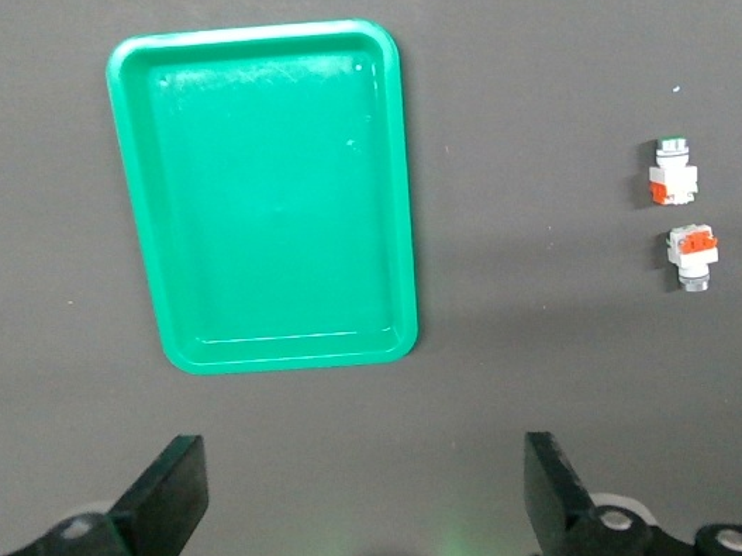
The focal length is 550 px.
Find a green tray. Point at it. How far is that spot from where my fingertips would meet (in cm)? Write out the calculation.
Where the fingertips would meet: pixel (367, 469), depth ≈ 16.4 cm
Green tray: pixel (263, 194), depth ≈ 54.4 cm
Ahead = object depth − fingertip depth = 54.4 − 16.4 = 38.0 cm
Right of the fingertips ≈ -12.7 cm
Down from the fingertips ≈ -13.1 cm
Distance = √(ahead² + right² + down²) = √(38.0² + (-12.7)² + (-13.1)²) = 42.2 cm
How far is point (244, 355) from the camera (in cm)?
57.2
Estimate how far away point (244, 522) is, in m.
0.655
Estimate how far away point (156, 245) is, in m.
0.534
